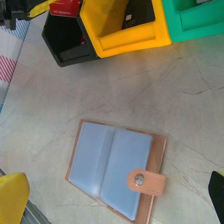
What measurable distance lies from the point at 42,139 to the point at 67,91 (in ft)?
0.394

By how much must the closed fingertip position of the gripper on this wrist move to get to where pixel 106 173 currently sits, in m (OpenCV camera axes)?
(-0.010, 0.045, 0.147)

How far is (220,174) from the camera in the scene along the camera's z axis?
0.083 metres

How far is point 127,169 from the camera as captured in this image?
22.0 cm

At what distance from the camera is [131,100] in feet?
0.847

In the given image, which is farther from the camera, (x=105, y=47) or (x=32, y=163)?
(x=32, y=163)

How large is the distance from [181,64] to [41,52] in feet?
1.442

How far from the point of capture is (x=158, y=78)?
23.7 cm

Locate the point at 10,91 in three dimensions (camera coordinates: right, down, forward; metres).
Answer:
(-0.349, -0.071, 0.634)

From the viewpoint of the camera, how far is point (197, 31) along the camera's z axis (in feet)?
0.588

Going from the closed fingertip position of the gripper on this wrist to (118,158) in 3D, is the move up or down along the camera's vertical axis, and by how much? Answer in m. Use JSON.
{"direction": "down", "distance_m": 0.024}

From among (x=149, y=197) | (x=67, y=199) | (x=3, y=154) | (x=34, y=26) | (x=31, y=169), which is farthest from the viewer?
(x=34, y=26)

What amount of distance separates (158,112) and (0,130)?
56.7 centimetres

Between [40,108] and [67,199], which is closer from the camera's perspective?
[67,199]

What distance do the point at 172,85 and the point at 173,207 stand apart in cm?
13.6

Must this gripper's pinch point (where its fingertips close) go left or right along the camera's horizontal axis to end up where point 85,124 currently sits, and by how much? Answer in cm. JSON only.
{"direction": "left", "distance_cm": 4.5}

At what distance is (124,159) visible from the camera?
0.742ft

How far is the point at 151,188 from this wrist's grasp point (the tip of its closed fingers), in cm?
10.0

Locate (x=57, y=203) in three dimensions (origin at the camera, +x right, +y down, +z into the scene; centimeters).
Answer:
(-9.2, 15.5, 30.9)

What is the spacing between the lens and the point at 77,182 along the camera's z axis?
26.8cm

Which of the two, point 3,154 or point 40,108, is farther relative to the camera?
point 3,154

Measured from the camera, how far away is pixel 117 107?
10.80 inches

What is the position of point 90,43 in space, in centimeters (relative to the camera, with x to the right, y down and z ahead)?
(-3.2, -10.3, 27.8)

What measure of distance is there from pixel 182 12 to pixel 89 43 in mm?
143

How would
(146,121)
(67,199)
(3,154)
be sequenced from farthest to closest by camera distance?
1. (3,154)
2. (67,199)
3. (146,121)

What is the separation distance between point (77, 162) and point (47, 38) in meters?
0.232

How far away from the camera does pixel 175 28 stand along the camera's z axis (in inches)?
7.47
